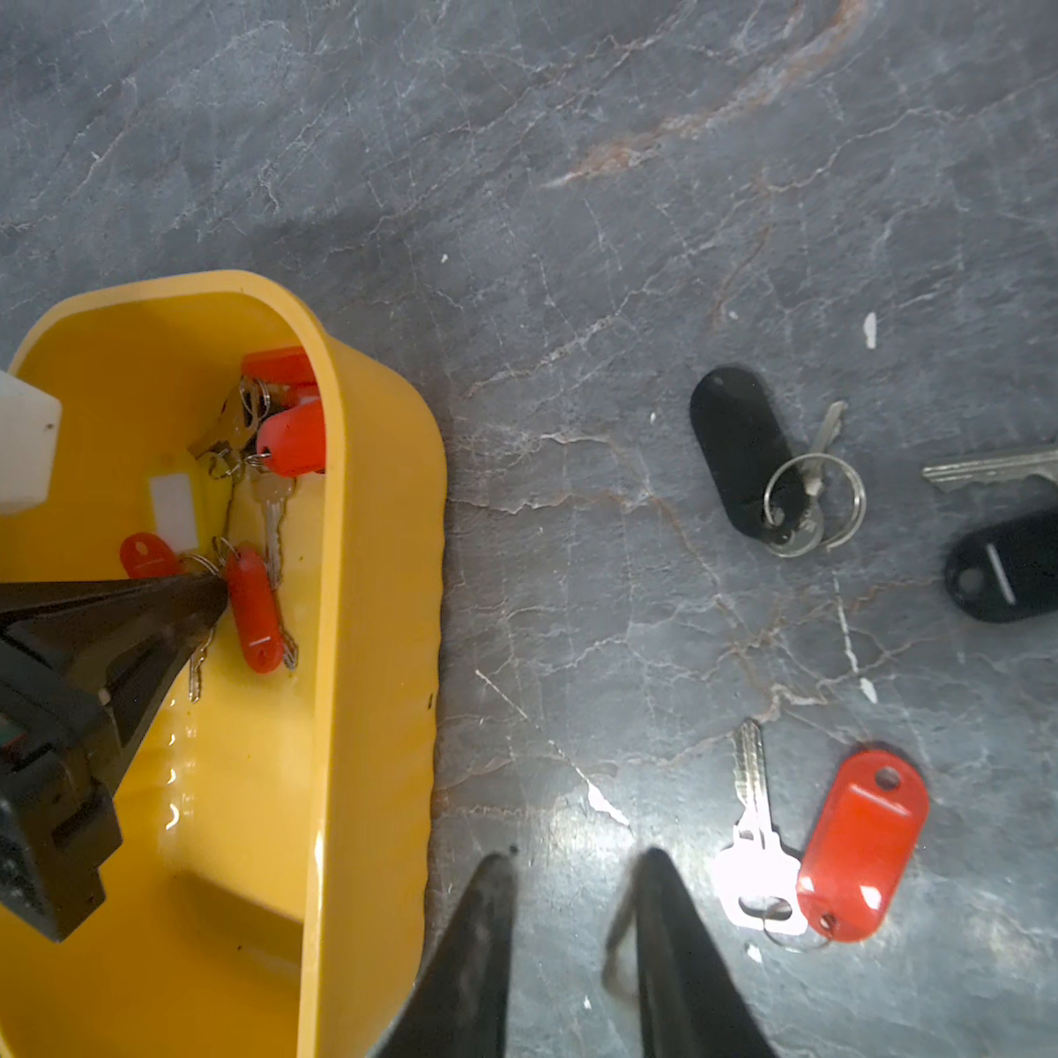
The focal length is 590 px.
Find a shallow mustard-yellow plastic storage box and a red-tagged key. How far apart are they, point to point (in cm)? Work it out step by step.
Shallow mustard-yellow plastic storage box: at (248, 945), depth ≈ 24.1 cm
Red-tagged key: at (870, 824), depth ≈ 15.5 cm
Difference in the image plane ≈ 22.7 cm
Depth difference = 24.1 - 15.5 = 8.6 cm
Distance = √(difference in the image plane² + depth difference²) = √(22.7² + 8.6²) = 24.3 cm
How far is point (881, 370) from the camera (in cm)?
15.9
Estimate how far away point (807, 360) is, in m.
0.17
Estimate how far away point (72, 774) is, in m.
0.15
